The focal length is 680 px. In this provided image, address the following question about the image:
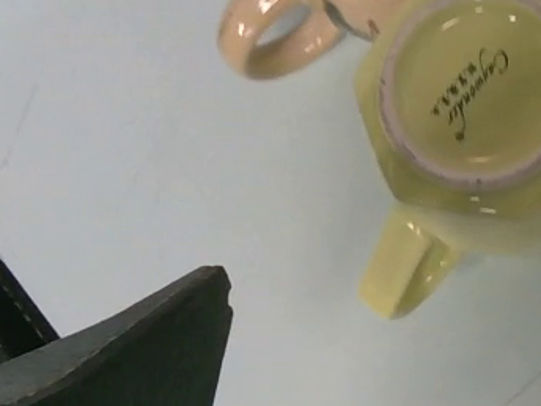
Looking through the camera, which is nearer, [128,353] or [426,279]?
[128,353]

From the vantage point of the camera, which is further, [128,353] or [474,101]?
[474,101]

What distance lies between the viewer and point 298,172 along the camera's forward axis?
29.2 centimetres

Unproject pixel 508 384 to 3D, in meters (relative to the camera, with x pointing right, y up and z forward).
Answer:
(0.090, -0.070, 0.246)

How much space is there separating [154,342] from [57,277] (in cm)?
25.1

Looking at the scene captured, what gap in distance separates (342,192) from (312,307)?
0.163ft

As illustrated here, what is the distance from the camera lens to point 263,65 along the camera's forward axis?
265 millimetres

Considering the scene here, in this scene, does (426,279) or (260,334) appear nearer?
(426,279)

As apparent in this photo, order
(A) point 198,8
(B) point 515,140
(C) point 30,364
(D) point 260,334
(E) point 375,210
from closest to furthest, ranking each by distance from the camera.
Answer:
(C) point 30,364 < (B) point 515,140 < (E) point 375,210 < (D) point 260,334 < (A) point 198,8

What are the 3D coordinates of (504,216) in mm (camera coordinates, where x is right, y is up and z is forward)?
(53, -3, 148)

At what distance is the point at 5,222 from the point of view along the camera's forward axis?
1.202ft

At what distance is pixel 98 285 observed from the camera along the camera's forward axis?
1.110 feet

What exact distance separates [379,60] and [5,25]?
10.58 inches

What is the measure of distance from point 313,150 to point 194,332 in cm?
16.8

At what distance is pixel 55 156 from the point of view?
0.353 m

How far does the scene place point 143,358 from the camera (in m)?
0.109

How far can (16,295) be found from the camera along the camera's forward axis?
36.0cm

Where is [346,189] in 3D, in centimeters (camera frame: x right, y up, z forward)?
(3.2, 0.6, 28.1)

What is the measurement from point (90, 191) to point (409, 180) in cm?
21.8

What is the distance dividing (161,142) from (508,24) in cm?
20.6

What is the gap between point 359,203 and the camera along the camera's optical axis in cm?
27.8

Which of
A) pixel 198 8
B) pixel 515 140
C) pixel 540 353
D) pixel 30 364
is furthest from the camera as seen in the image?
pixel 198 8

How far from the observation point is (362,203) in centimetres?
27.7
